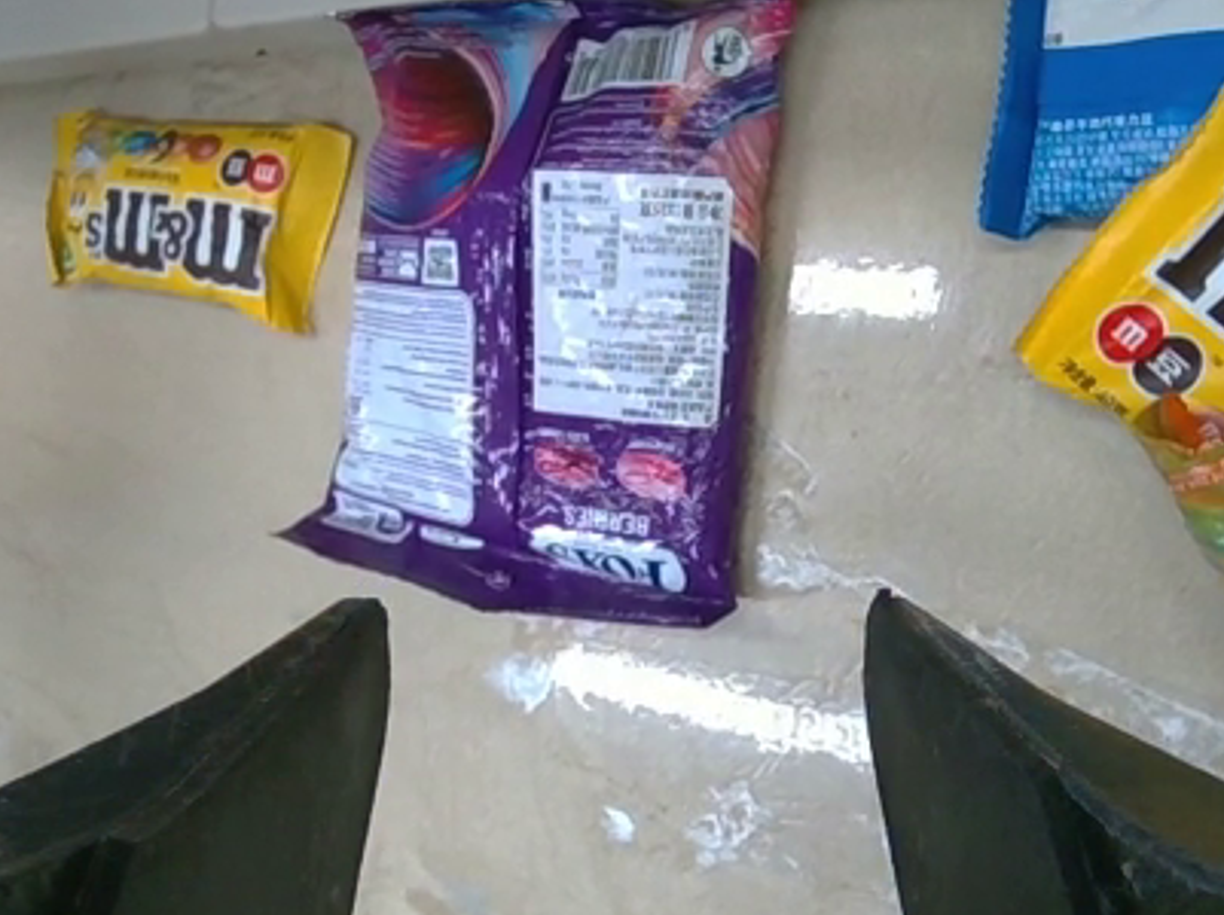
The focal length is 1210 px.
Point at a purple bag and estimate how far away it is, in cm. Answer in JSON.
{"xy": [569, 163], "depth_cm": 28.9}
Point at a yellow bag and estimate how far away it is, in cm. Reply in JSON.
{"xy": [190, 208], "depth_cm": 37.1}
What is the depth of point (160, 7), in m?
0.37
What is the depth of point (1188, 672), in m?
0.25
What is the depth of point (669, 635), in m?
0.31
